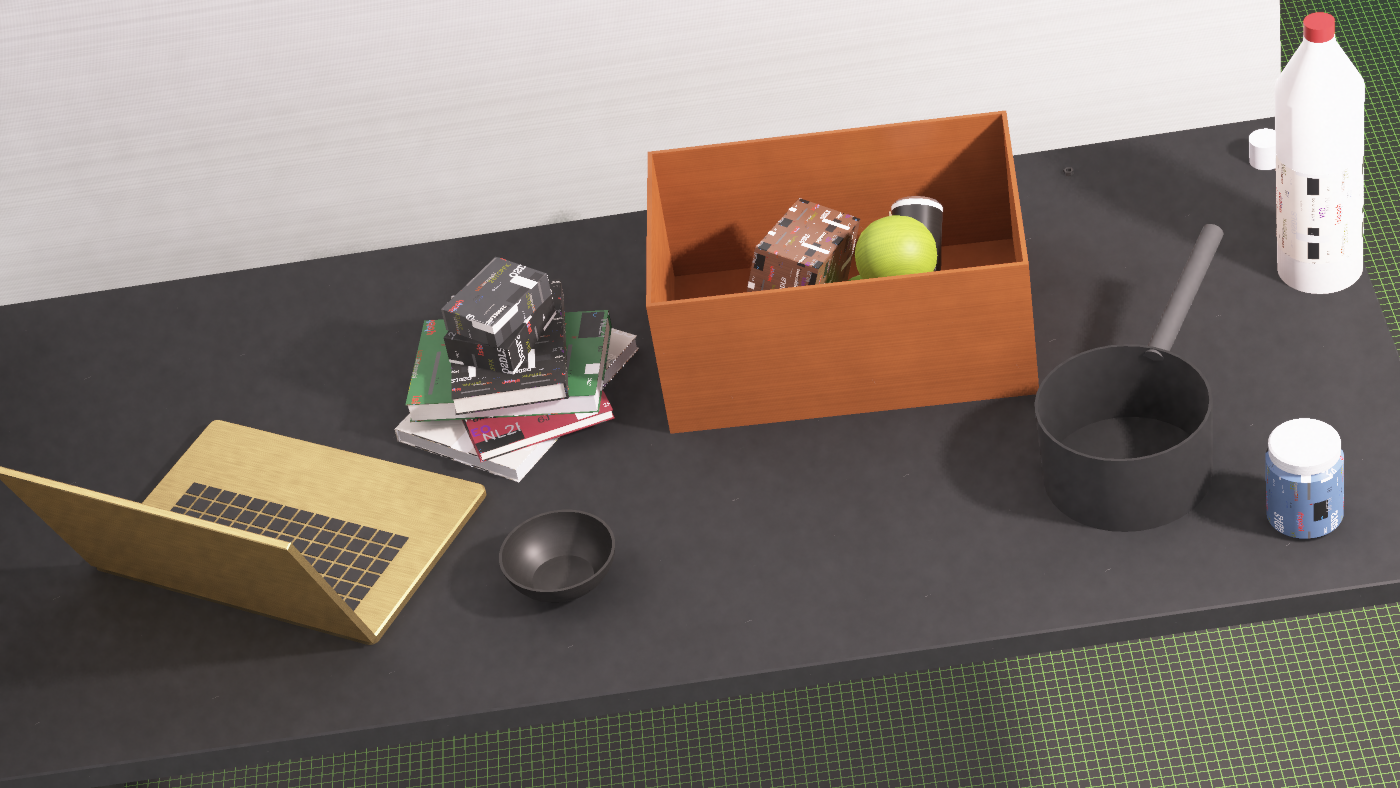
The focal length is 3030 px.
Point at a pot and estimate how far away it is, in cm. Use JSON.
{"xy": [1131, 422], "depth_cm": 302.8}
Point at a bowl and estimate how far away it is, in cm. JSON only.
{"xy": [557, 555], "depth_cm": 299.4}
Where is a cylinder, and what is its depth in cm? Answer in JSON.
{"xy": [1262, 149], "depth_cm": 329.5}
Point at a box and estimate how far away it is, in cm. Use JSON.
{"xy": [805, 249], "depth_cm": 308.6}
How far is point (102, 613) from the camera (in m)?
3.028
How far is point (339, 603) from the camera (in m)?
2.861
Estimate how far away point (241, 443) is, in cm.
318.0
